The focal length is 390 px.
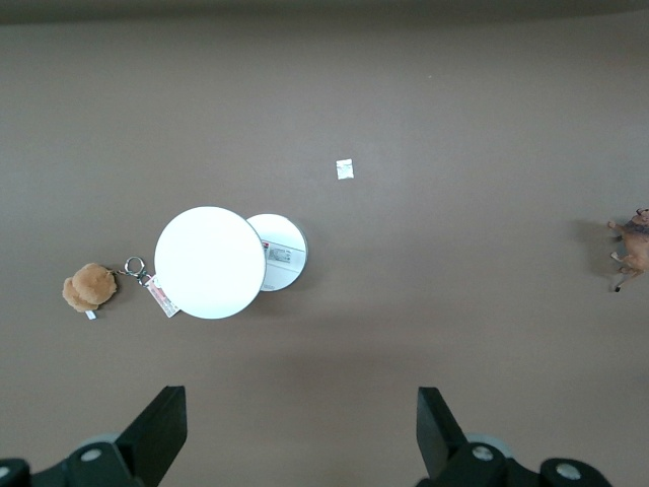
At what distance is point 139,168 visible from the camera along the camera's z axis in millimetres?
625

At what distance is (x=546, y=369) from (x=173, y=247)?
23.21 inches

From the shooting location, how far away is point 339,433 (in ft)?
2.102

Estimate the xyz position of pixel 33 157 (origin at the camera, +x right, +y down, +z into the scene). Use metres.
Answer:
(-0.474, -0.145, 0.628)

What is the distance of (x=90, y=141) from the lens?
0.624 meters

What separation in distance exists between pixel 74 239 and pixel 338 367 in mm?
476

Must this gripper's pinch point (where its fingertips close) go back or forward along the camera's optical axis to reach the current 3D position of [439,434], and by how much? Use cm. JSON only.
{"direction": "back", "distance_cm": 4.6}

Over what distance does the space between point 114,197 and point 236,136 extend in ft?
0.728

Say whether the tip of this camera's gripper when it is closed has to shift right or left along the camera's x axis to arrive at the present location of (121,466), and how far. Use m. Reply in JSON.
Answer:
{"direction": "left", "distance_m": 0.043}

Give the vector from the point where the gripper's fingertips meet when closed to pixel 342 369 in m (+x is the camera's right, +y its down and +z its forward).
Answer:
(0.034, 0.135, 0.470)

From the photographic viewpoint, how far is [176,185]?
2.050ft

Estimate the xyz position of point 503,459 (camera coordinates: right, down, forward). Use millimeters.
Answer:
(46, 56, 102)

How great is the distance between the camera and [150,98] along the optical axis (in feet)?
2.028

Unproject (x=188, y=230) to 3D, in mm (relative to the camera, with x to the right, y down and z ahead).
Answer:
(-143, -18, 403)

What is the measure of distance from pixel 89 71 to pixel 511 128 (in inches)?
26.38

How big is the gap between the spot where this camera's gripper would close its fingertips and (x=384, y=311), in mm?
476

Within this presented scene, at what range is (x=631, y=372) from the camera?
623 mm

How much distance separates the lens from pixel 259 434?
0.644 m

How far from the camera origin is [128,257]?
63.4cm

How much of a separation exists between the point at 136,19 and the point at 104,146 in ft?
0.670

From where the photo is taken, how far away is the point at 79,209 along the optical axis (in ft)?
2.071

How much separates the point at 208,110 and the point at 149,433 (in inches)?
22.96
